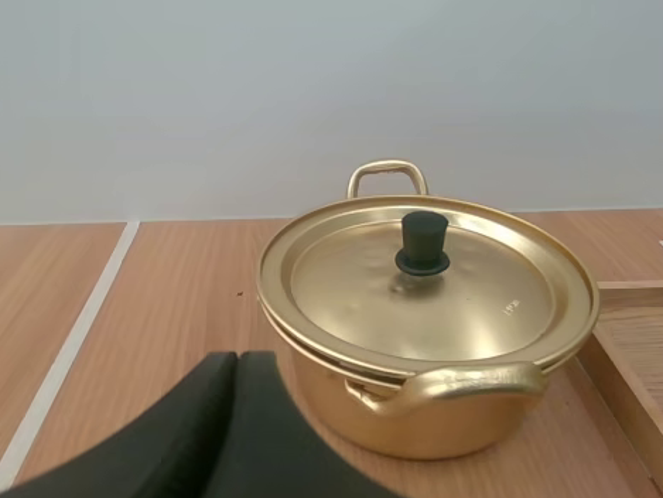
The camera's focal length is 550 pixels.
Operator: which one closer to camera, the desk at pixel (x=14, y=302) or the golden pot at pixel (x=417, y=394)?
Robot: golden pot
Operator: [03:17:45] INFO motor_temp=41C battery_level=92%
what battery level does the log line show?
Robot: the log shows the battery level at 92%.
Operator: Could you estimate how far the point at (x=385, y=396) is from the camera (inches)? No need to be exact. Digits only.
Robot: 9
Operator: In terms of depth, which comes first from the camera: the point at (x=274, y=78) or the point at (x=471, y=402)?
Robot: point at (x=471, y=402)
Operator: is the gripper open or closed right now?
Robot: looks closed
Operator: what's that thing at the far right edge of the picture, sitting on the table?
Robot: it looks like part of a shallow wooden tray or box.
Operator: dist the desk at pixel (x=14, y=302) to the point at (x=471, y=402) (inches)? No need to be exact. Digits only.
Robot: 13
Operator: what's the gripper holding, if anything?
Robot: nothing that i can see
